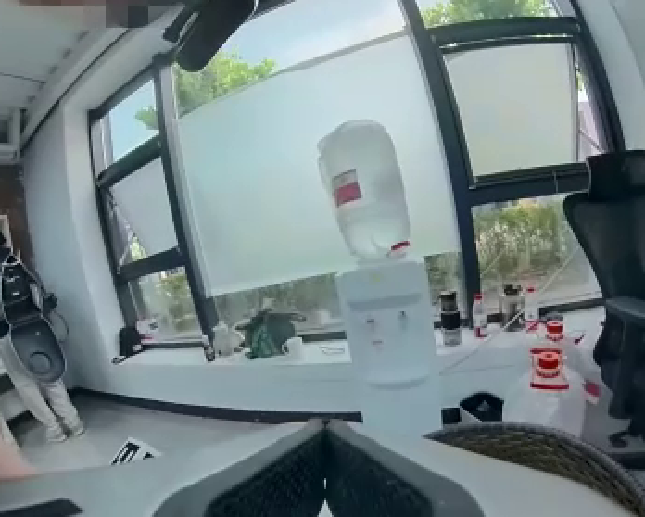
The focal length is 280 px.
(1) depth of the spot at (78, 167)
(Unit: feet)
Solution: It's roughly 6.1 feet from the lens.
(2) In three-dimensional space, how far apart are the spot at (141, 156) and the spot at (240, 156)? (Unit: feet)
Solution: About 2.8 feet, straight-line.
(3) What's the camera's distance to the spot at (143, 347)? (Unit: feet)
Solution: Roughly 6.7 feet.
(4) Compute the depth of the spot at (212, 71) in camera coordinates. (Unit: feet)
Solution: About 5.4 feet from the camera.
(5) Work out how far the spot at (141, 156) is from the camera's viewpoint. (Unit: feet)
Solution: About 6.0 feet.
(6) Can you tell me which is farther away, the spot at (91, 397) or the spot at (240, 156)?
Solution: The spot at (91, 397) sits farther back.
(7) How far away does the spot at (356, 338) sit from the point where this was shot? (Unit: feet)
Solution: 3.1 feet or so.
